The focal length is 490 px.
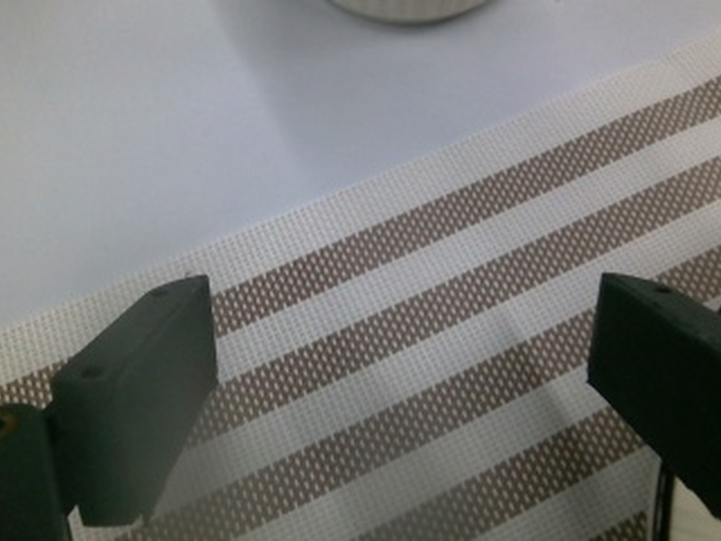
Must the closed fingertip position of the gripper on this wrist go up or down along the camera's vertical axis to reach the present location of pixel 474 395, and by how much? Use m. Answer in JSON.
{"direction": "down", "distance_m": 0.025}

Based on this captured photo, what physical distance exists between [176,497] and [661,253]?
13.9cm

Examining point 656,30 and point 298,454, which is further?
point 656,30

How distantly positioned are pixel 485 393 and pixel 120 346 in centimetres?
8.6

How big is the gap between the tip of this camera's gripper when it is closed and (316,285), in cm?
2.8

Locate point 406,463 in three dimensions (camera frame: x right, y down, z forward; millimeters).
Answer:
(11, 46, 116)

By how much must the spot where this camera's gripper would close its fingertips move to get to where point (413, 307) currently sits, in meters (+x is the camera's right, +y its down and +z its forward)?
(0.006, 0.003, 0.017)

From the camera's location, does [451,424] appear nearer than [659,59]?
Yes

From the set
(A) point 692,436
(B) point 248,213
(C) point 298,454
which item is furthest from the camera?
(B) point 248,213

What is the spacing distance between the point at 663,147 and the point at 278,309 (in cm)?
12.1

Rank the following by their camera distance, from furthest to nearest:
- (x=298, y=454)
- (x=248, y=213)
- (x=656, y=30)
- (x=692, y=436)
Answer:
(x=656, y=30), (x=248, y=213), (x=298, y=454), (x=692, y=436)

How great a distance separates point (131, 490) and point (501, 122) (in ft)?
0.44

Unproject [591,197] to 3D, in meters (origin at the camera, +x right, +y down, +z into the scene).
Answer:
(0.066, -0.021, 0.139)

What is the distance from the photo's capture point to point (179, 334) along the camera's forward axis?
80 millimetres

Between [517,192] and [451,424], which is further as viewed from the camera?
[517,192]

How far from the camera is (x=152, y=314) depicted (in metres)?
0.08

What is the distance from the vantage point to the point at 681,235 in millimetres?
135

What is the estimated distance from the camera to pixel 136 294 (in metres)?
0.13

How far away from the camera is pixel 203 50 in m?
0.16

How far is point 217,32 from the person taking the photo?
16.2 centimetres

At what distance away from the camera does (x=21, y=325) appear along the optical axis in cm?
12.8

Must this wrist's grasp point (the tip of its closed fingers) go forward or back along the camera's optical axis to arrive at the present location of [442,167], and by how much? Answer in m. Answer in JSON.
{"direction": "forward", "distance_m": 0.030}

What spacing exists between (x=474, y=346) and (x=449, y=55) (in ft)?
0.31

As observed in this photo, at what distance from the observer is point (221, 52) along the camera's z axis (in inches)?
6.25

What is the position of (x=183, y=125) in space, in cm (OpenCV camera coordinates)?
(-5.4, -4.5, 14.9)

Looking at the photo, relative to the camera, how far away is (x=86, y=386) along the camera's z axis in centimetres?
6.1
